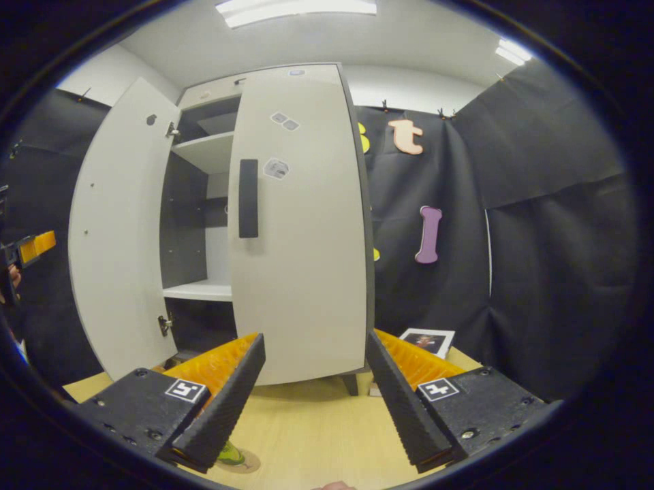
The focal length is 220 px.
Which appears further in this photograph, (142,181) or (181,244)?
(181,244)

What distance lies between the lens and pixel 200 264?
70.2 cm

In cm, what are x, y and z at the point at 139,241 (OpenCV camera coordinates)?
(-43.9, -1.4, 37.2)

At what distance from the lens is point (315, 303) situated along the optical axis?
1.296 feet

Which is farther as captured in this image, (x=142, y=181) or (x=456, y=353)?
(x=456, y=353)

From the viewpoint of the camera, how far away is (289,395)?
1.531 ft

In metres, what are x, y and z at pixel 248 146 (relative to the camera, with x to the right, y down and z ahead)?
(-0.155, -0.230, 0.383)

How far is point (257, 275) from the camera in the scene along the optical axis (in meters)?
0.37

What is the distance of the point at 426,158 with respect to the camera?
96.4cm

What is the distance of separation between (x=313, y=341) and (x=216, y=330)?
51.9 cm

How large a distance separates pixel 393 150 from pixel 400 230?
1.510 feet

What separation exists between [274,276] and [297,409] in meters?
0.41

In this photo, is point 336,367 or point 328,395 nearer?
point 336,367

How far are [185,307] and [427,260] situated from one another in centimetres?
102.0

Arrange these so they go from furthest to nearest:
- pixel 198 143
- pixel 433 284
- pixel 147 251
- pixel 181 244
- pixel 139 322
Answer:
pixel 433 284 > pixel 181 244 > pixel 198 143 > pixel 147 251 > pixel 139 322

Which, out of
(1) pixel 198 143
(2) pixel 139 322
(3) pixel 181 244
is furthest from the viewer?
(3) pixel 181 244

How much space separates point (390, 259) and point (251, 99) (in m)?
0.88

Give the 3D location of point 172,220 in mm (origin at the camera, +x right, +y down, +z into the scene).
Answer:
(-453, -85, 521)

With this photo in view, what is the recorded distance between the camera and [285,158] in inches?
15.66

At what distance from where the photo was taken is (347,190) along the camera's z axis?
424 mm

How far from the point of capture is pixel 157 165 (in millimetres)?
409

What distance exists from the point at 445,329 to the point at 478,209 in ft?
2.33

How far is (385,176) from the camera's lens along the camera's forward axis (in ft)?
3.16
